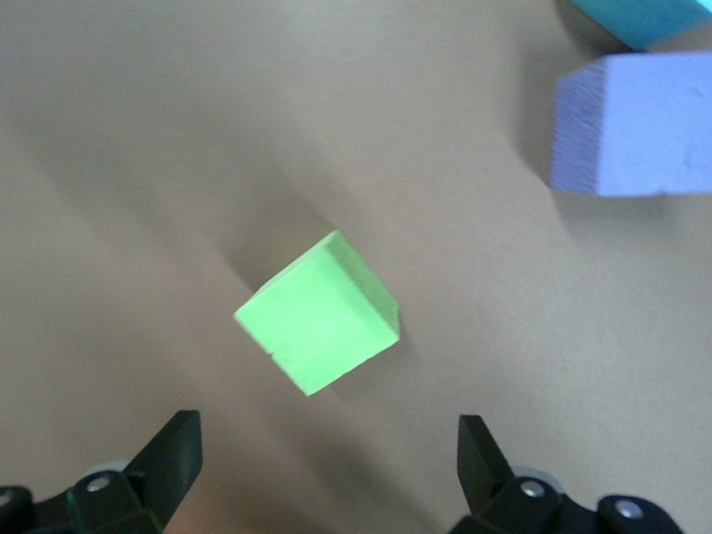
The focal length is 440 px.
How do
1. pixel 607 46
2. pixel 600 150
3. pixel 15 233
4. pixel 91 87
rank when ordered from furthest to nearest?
pixel 15 233 > pixel 91 87 > pixel 607 46 > pixel 600 150

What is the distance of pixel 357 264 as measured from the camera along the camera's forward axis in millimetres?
252

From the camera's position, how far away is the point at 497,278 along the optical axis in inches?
10.58

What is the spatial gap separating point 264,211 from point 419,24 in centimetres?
13.7

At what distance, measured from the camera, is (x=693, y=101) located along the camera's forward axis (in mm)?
185

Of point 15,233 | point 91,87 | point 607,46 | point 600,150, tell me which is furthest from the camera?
point 15,233

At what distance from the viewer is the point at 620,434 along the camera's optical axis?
0.945 ft

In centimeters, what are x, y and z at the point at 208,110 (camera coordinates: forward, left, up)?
(25.7, 8.7, 9.2)

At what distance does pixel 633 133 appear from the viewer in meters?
0.190

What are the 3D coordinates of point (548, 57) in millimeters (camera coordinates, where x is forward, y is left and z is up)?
(239, -106, 115)

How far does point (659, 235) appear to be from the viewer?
25.6 centimetres

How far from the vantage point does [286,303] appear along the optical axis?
220 mm

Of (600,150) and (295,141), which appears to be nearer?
(600,150)

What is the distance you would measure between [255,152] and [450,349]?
172 mm

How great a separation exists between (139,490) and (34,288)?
0.802 feet

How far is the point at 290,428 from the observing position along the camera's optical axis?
0.996 feet

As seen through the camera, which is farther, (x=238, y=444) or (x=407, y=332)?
(x=238, y=444)

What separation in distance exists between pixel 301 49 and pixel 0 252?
9.31 inches

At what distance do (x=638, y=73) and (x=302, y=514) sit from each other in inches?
13.27

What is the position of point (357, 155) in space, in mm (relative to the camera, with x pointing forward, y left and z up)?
(257, -1, 66)

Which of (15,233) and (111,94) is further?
(15,233)

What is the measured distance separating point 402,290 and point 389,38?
0.145 m

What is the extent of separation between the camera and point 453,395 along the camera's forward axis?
289 millimetres
